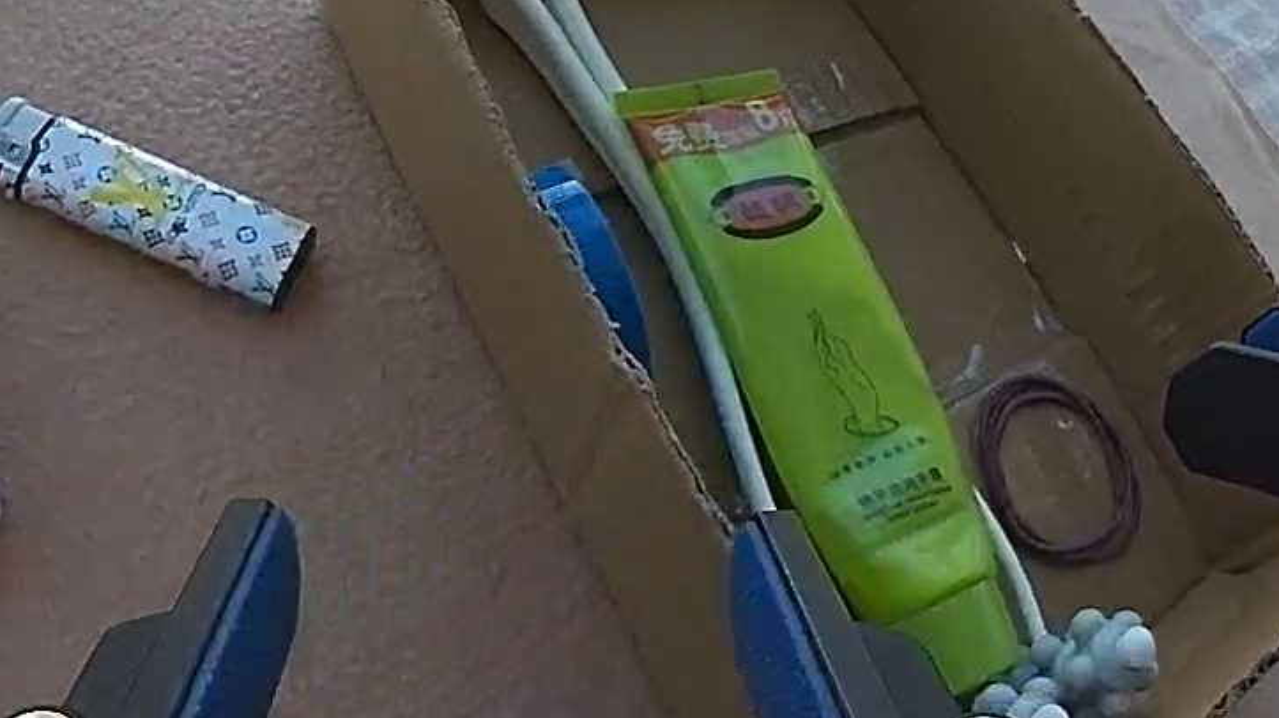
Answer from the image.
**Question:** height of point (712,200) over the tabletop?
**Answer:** 29 mm

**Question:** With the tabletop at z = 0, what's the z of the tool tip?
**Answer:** 88 mm

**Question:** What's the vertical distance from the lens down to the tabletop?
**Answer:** 213 mm

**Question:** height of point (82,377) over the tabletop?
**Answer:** 0 mm

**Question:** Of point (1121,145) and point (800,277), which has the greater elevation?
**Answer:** Point (1121,145)

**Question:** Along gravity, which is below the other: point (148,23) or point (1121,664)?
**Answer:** Point (148,23)

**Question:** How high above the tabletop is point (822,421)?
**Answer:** 27 mm

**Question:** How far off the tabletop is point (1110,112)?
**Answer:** 56 mm

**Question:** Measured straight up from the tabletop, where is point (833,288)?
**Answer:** 31 mm

